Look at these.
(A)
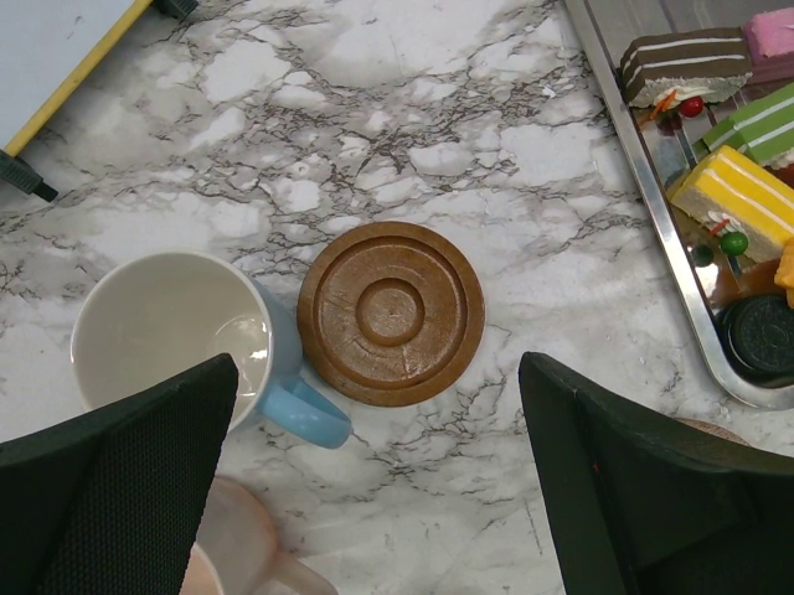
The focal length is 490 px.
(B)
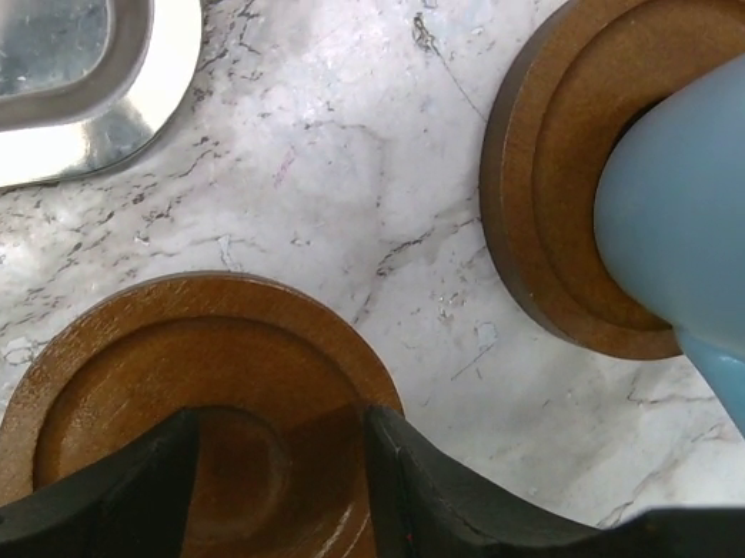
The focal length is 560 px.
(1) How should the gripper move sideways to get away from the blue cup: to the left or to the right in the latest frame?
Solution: left
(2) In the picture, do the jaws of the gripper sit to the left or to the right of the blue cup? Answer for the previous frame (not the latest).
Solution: right
